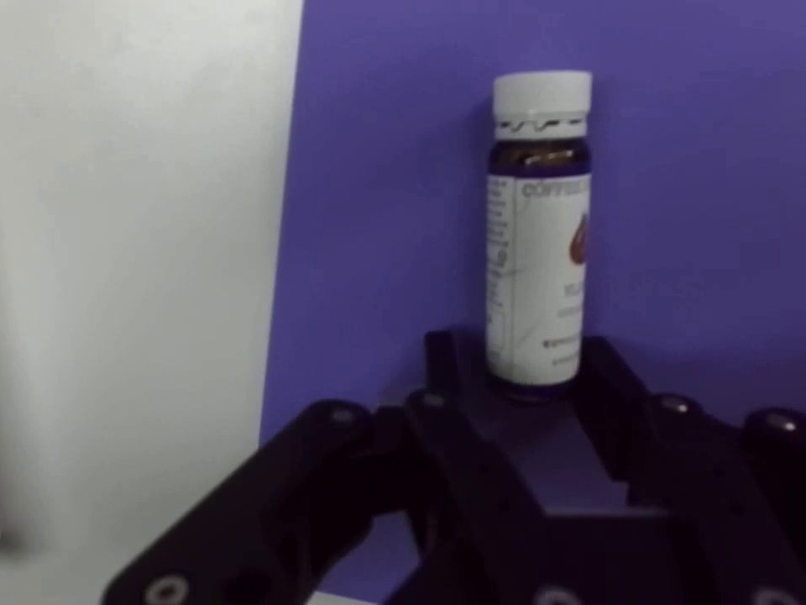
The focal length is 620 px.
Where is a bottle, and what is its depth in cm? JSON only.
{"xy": [540, 156], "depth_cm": 13.7}
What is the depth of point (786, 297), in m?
0.17
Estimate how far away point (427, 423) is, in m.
0.12
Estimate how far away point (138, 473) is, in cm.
20.7
